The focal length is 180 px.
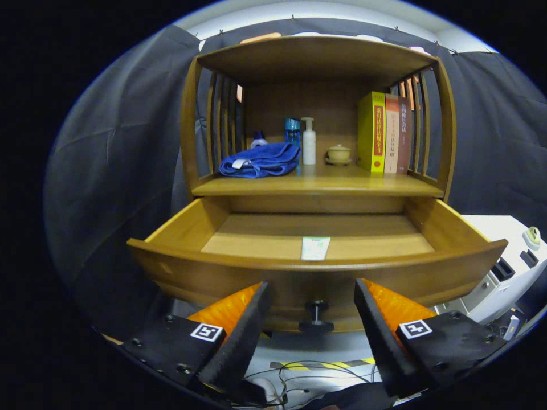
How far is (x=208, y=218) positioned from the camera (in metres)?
0.421

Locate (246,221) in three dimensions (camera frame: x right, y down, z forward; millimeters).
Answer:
(-74, 49, 488)

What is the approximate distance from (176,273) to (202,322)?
5.57 inches

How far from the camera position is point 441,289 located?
13.0 centimetres

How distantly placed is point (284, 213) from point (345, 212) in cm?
16.7

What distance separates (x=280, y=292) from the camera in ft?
0.542

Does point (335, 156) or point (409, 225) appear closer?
point (409, 225)

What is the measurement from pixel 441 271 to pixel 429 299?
0.066 m

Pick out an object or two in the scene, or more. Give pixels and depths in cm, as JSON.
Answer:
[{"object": "white pump bottle", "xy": [309, 141], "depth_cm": 59.0}, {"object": "small lidded pot", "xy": [338, 154], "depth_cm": 56.6}, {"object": "folded blue towel", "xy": [260, 159], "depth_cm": 47.1}, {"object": "drawer", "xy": [182, 227], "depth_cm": 31.8}]

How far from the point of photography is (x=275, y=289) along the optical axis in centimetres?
16.5

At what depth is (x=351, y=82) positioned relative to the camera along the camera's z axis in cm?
48.8

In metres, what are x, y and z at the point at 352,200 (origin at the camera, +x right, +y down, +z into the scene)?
(0.207, -0.014, 0.450)

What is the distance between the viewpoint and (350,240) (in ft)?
1.174

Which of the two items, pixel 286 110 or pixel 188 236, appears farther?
pixel 286 110

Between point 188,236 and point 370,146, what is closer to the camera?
point 188,236

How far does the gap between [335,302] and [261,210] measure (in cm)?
38.6

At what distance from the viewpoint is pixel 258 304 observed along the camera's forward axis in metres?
0.114

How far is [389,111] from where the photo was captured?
385 millimetres
